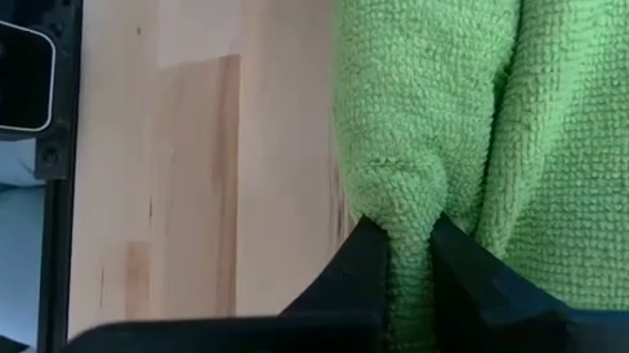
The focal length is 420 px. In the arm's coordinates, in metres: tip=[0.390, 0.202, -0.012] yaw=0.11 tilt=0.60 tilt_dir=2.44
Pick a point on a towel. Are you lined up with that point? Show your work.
Towel: at (405, 191)
Going straight down, the gripper lands at: (403, 232)
Gap right in the image ≈ 0.003 m
Gap up in the image ≈ 0.011 m
Image right, in the arm's axes = (cos(yaw), sin(yaw)) = (cos(0.11), sin(0.11)) = (0.994, 0.110)
Image up, in the arm's axes = (-sin(yaw), cos(yaw)) = (-0.110, 0.994)
Move = gap right * image right + gap up * image up = 0.003 * (0.994, 0.110) + 0.011 * (-0.110, 0.994) = (0.002, 0.011) m
Goal = tip + move = (0.390, 0.202) + (0.002, 0.011) = (0.392, 0.213) m
Distance to move = sqrt(0.002^2 + 0.011^2) = 0.011 m
Lined up (within 0.02 m)? 0.011 < 0.02, so yes
